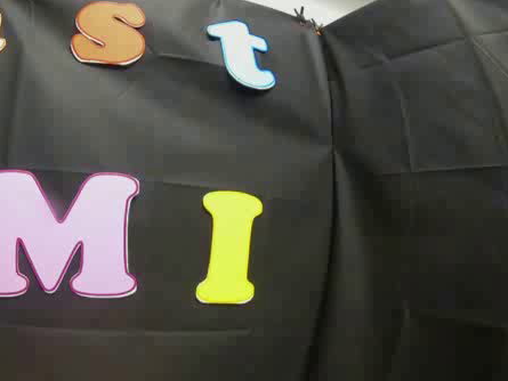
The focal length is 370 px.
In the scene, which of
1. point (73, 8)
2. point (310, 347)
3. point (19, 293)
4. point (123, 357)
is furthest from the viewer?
point (310, 347)

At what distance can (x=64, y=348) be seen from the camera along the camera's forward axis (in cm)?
66.2

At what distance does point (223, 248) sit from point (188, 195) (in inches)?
6.86

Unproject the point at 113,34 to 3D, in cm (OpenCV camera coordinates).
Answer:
(-31.5, -49.0, 88.2)

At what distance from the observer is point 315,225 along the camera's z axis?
3.536 ft

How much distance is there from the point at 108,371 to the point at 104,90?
30.20 inches

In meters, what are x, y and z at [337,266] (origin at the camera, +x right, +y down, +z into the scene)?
(0.256, 0.232, 1.073)

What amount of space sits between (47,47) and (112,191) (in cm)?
46.2

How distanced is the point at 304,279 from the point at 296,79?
67.7 cm

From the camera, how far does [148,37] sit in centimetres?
92.8

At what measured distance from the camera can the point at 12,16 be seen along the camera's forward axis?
75.3 cm

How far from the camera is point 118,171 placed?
81.0 centimetres

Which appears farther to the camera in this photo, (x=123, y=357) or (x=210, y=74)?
(x=210, y=74)

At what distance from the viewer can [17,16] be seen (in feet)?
2.497

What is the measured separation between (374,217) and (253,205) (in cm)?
35.4

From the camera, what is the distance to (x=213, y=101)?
38.52 inches

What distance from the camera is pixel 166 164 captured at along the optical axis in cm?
87.4

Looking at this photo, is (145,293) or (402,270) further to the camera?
(402,270)

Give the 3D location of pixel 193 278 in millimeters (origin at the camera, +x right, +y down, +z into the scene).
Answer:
(-139, 238, 859)

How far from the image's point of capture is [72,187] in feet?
2.455

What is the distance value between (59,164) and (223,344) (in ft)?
2.100

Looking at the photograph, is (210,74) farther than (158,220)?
Yes

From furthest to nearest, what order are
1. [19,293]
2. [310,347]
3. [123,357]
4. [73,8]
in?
1. [310,347]
2. [73,8]
3. [123,357]
4. [19,293]
